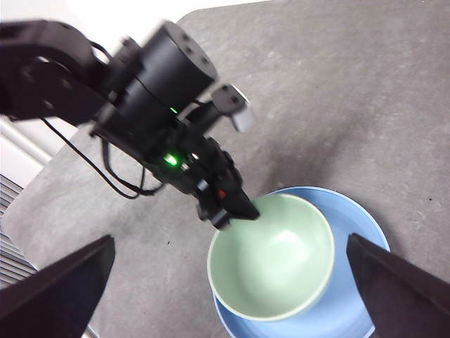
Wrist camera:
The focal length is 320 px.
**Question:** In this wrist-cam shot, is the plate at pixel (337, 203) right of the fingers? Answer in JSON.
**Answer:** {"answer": true}

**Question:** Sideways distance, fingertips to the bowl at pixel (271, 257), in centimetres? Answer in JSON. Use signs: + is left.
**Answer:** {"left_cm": -5}

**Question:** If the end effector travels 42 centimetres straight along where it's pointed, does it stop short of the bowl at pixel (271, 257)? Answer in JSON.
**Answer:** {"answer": false}

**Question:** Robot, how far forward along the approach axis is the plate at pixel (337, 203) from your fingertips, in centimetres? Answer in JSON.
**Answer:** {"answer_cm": 23}

